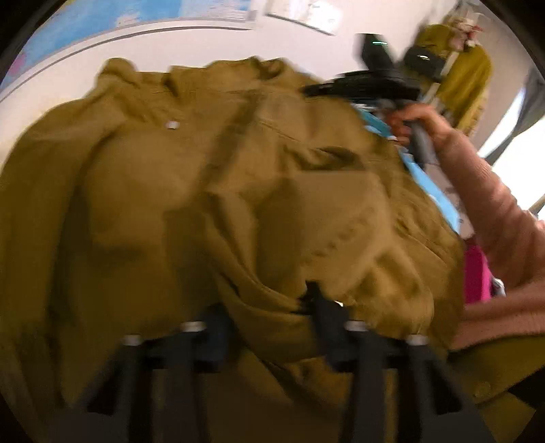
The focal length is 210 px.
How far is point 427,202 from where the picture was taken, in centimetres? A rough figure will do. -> about 23 cm
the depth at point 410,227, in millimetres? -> about 209 mm
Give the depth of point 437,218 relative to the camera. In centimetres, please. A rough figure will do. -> about 22 cm
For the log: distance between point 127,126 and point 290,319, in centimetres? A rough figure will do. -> about 24 cm
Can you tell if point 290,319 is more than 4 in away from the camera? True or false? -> false
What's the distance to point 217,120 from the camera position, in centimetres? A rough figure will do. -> about 23 cm
